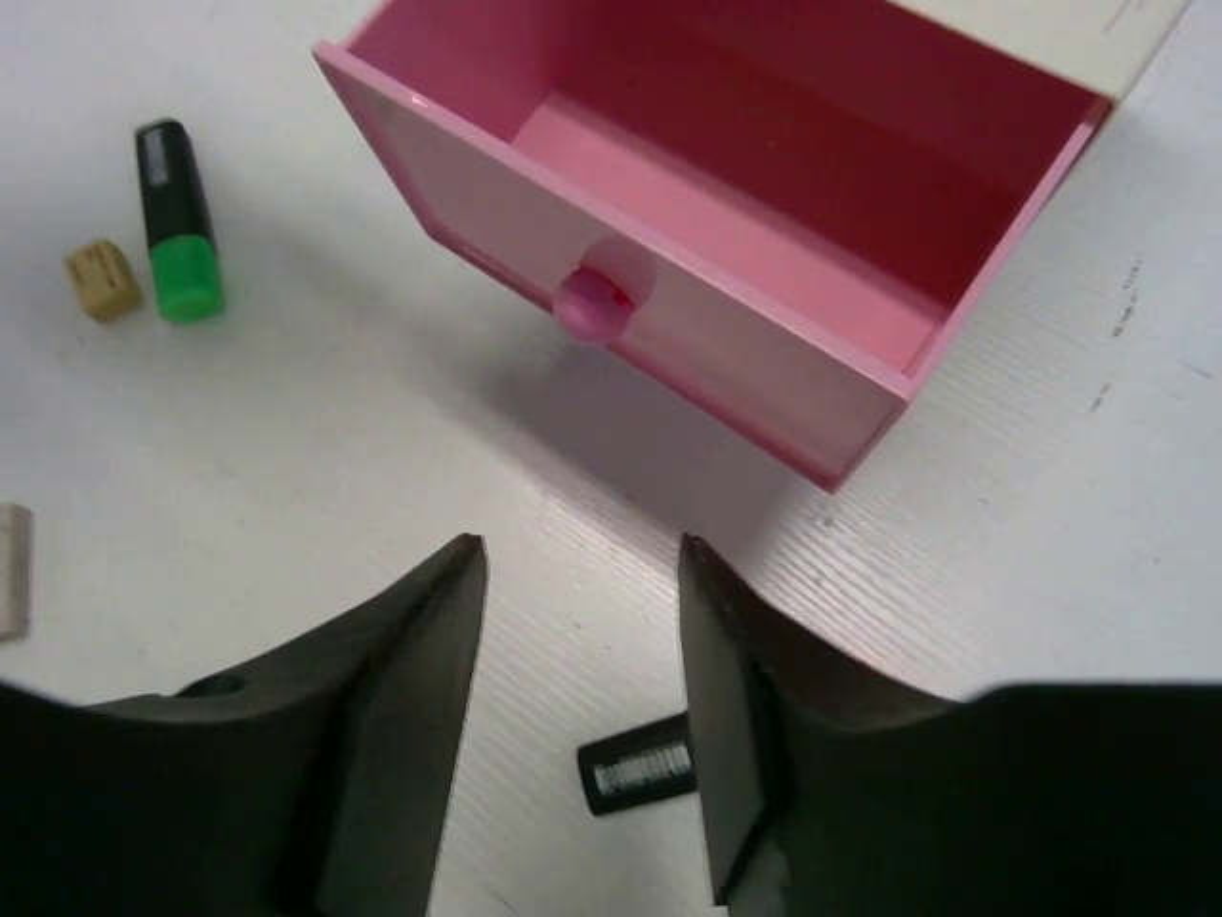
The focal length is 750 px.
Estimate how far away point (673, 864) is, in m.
0.257
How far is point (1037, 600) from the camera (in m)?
0.266
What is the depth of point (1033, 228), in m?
0.304
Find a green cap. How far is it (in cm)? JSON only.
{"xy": [184, 258], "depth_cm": 32.4}
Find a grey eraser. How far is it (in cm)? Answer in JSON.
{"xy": [14, 516], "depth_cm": 30.9}
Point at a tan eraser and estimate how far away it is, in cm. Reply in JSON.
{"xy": [100, 272], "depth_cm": 33.3}
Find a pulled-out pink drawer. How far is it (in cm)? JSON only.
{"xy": [766, 199], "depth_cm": 22.3}
